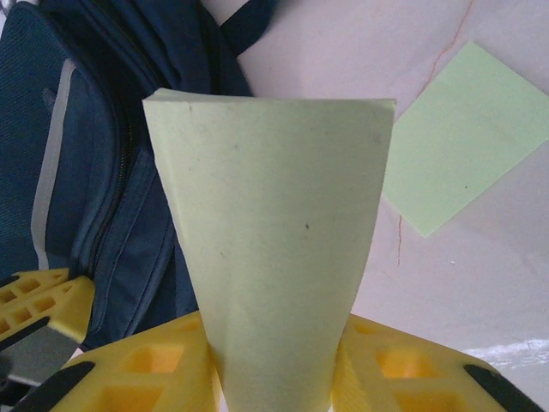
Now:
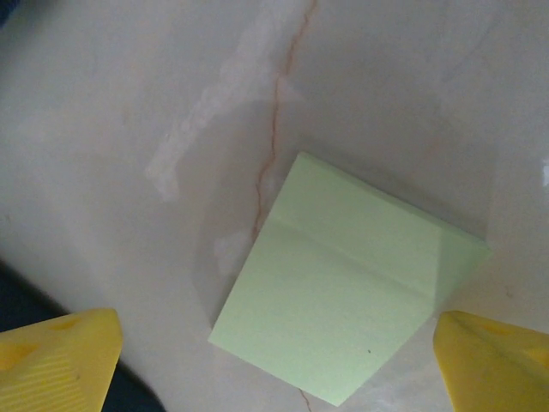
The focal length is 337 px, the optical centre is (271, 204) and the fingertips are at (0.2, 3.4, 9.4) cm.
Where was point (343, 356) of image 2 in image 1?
[445, 189]
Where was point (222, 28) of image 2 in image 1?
out of view
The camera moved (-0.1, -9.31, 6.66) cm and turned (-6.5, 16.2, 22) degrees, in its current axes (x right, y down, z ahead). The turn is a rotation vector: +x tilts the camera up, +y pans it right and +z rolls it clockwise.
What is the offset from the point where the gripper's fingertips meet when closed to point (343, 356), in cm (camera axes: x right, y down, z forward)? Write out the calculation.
In image 1: (445, 189)
Lens distortion: small
Corrected for the turn = (445, 189) rotated by (6.5, -16.2, -22) degrees = (318, 112)
Parallax in y = 112 - 356 = -244 px
Pixels from centre = 112 - 204 = -92 px
Depth = (focal length * move down - pixels from centre * move ahead) / parallax = (337 * (-9.31) - (-92) * 6.66) / (-244) = (-3137.47 - (-612.72)) / (-244) = -2524.75 / (-244) = 10.3 cm
Right of the camera = (x - centre x) * depth / focal length = (343 - 271) * 10.3 / 337 = 2.2 cm
Down from the camera = (y - centre y) * depth / focal length = (356 - 204) * 10.3 / 337 = 4.6 cm
Offset = (right, down, depth) - fingertips = (2.2, 4.6, 10.3) - (0.2, 3.4, 9.4) = (2.0, 1.2, 0.9) cm
Between the fingers? maybe
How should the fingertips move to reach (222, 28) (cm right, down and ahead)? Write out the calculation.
In image 1: out of view, so can't triangulate
Depth by eye ≈ 7.5 cm
Right of the camera = (x - centre x) * depth / focal length = (222 - 271) * 7.5 / 337 = -1.1 cm
Down from the camera = (y - centre y) * depth / focal length = (28 - 204) * 7.5 / 337 = -3.9 cm
Offset = (right, down, depth) - fingertips = (-1.1, -3.9, 7.5) - (0.2, 3.4, 9.4) = (-1.3, -7.3, -1.9) cm
Between the fingers? no
